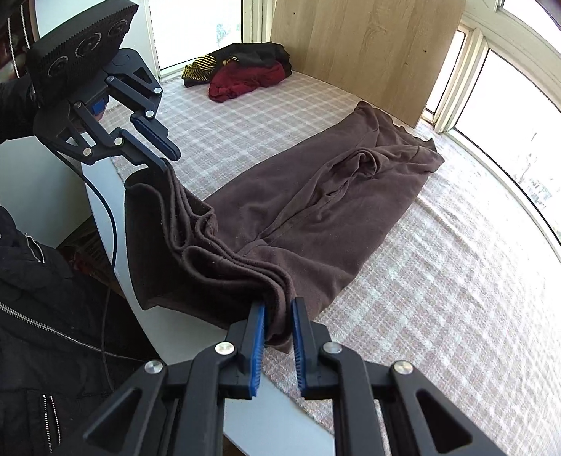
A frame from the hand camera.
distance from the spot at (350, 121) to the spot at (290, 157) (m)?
0.192m
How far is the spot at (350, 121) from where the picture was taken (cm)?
42.3cm
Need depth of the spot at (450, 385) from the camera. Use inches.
7.1in
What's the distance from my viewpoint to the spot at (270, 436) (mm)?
157mm
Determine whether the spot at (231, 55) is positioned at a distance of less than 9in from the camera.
no
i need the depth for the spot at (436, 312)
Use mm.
237mm
